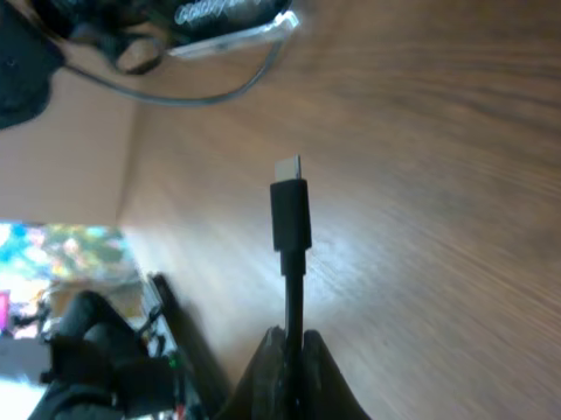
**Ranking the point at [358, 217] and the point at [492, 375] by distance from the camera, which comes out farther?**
point at [358, 217]

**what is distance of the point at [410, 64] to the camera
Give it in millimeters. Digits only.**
231

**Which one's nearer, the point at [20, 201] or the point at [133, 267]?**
point at [20, 201]

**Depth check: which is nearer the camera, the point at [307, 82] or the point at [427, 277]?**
point at [427, 277]

